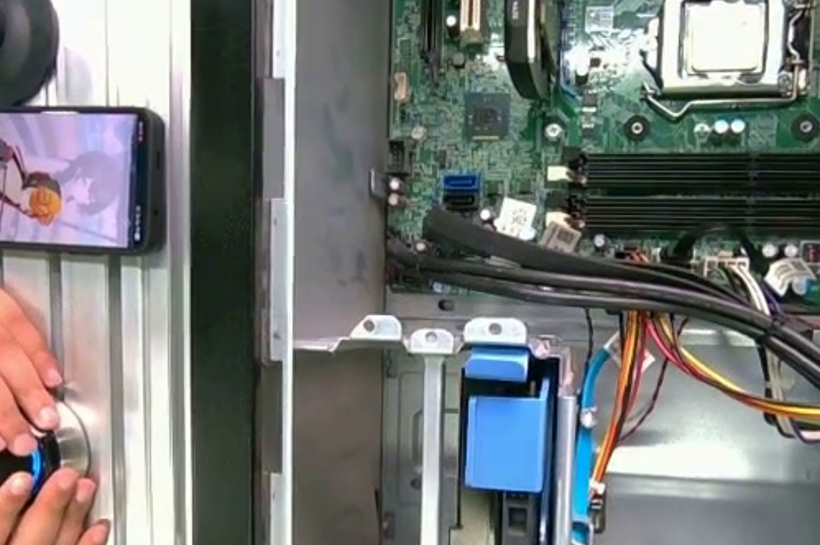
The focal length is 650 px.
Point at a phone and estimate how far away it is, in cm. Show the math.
Position in the image: (63, 179)
Edges: (62, 107), (62, 250)
Span in the image = 250 - 107 = 143 px
Real span ≈ 7.9 cm
Distance from the camera = focal length * real span / span in the image = 650 * 7.9 / 143 = 35.9 cm
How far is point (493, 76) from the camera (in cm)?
31.5
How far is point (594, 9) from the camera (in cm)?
30.6
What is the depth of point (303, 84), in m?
0.238
